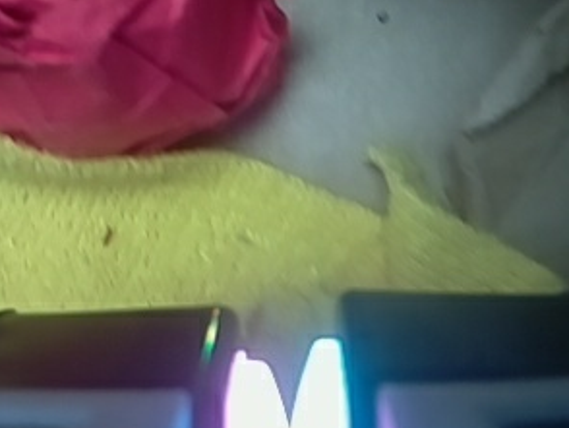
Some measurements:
* **the spot at [467, 84] distance from viewpoint:** 0.120 meters
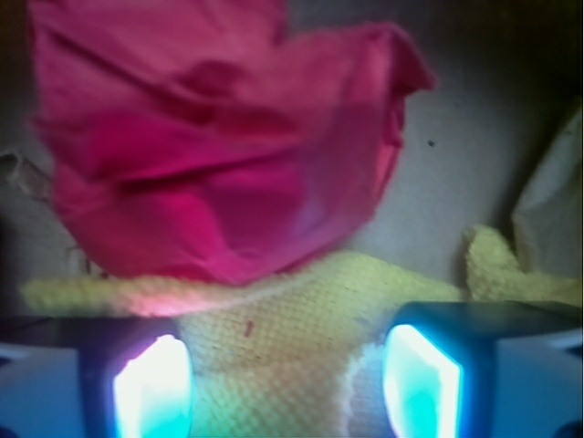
* **the spot at [482, 196] distance from viewpoint:** 0.069 meters
